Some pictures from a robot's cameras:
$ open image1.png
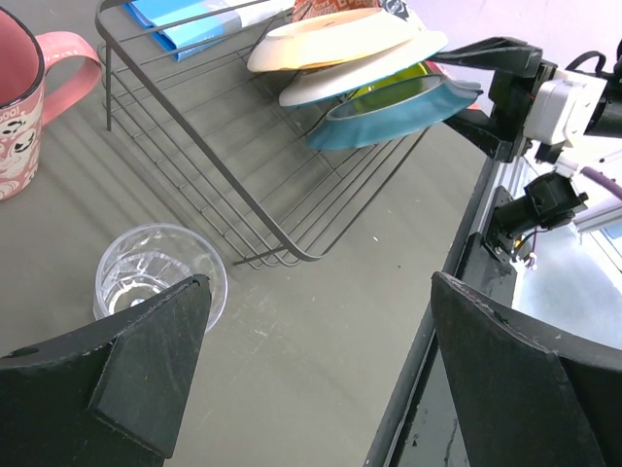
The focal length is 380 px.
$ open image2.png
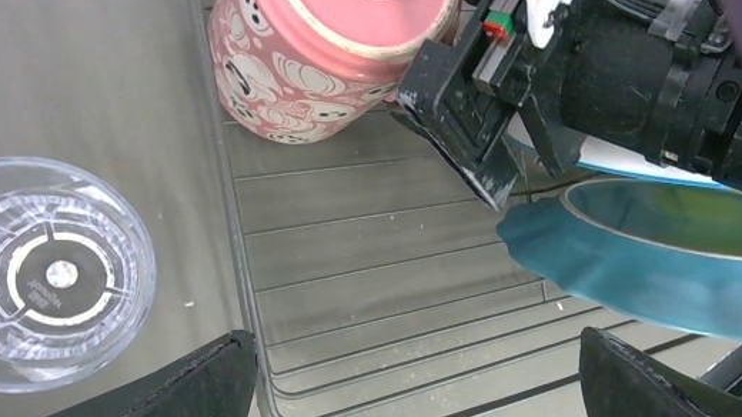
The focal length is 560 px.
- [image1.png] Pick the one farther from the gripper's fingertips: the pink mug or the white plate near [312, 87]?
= white plate
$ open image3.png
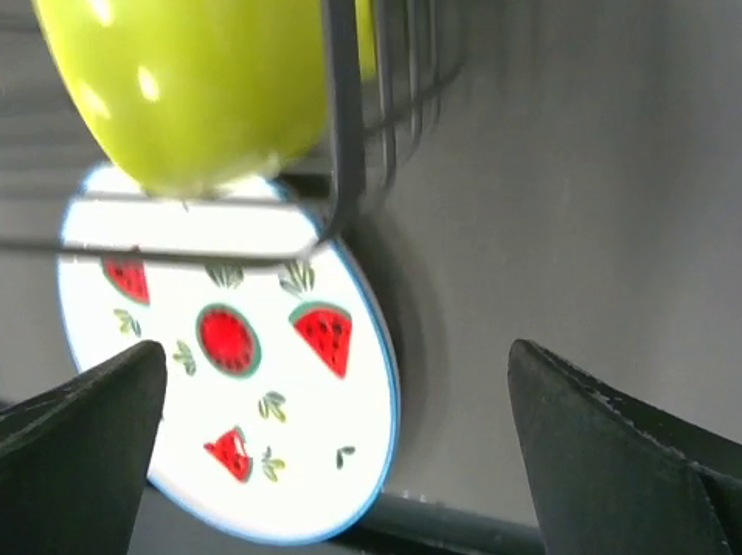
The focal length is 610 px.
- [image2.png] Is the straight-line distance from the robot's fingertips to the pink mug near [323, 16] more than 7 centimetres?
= Yes
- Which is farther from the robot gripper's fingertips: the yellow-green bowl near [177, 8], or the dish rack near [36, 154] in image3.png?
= dish rack
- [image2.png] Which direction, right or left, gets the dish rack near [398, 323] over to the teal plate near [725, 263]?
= right
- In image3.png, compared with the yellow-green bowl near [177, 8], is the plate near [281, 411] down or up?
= down
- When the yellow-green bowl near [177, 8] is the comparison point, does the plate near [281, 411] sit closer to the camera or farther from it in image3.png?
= farther
